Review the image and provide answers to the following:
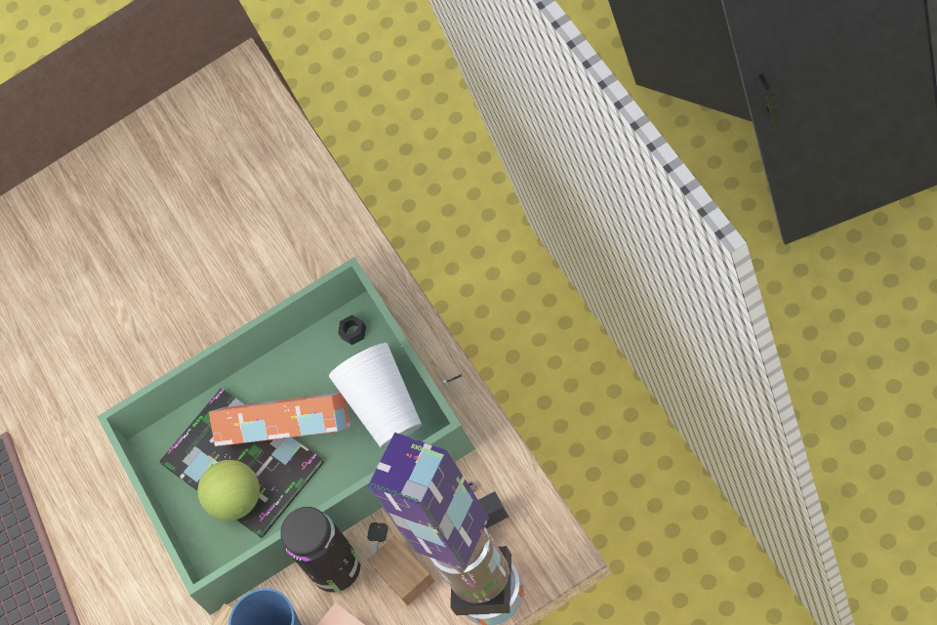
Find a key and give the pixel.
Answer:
(377, 534)

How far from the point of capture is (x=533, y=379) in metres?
3.921

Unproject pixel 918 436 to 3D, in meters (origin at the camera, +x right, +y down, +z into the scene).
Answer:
(0.744, 0.204, 3.698)

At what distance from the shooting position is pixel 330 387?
9.733 ft

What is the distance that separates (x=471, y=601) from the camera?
2699mm

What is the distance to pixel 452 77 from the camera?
425.6cm

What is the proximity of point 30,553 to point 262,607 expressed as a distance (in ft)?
1.195

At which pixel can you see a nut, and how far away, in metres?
[348, 324], 2.994 metres

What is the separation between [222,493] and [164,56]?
713mm

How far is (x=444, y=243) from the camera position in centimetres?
409.2

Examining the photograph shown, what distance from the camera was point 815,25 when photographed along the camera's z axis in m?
3.393

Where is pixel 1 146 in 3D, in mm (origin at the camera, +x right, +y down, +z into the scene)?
(-662, -235, 3174)

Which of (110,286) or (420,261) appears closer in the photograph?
(110,286)

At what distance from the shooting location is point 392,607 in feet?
9.197

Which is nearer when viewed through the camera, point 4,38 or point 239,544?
point 239,544

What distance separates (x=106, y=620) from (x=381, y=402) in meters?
0.464

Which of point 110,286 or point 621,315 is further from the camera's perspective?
point 621,315

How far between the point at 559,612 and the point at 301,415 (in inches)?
39.17

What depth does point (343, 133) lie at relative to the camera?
4260mm
